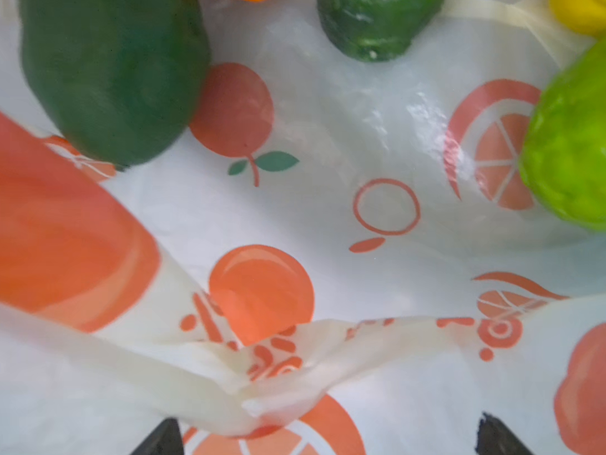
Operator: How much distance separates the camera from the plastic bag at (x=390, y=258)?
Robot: Around 19.1 cm.
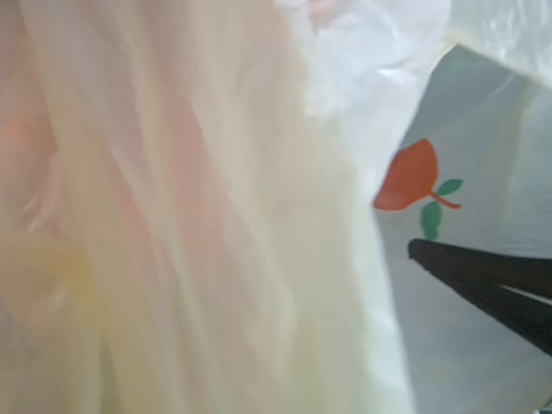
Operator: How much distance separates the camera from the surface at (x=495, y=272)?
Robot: Around 21.2 cm.
